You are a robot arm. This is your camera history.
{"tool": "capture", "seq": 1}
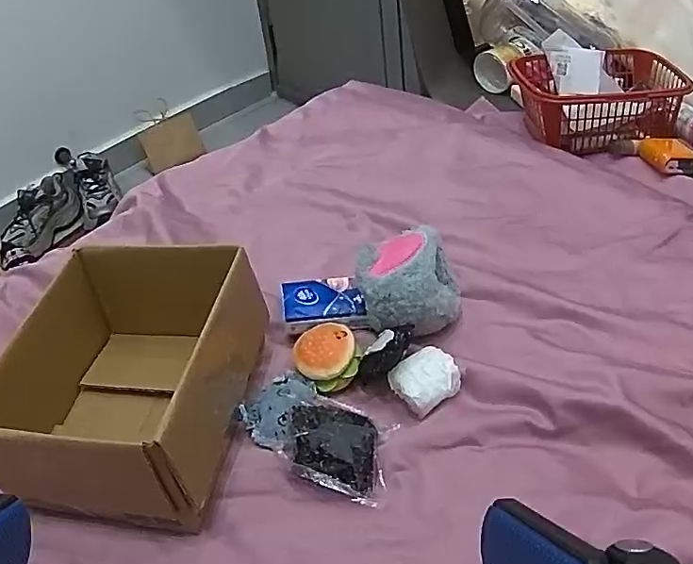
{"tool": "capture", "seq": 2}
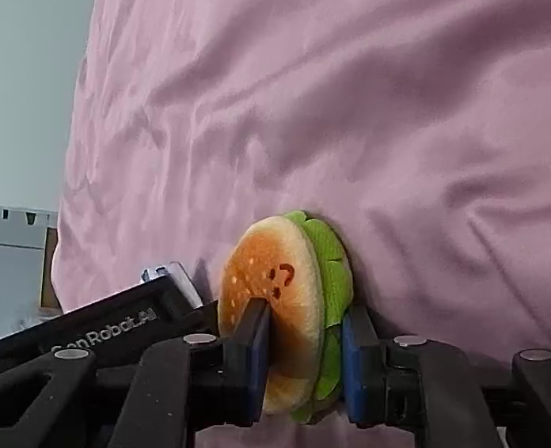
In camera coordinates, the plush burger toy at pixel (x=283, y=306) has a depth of 14.2cm.
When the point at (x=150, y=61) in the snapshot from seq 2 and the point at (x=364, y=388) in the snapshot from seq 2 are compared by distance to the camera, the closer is the point at (x=364, y=388) in the snapshot from seq 2.
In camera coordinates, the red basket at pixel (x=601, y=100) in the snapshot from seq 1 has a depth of 73.0cm.
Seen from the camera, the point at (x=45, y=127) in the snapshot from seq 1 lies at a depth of 157.0cm.
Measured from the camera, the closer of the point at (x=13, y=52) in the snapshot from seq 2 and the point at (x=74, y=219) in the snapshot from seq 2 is the point at (x=74, y=219) in the snapshot from seq 2.
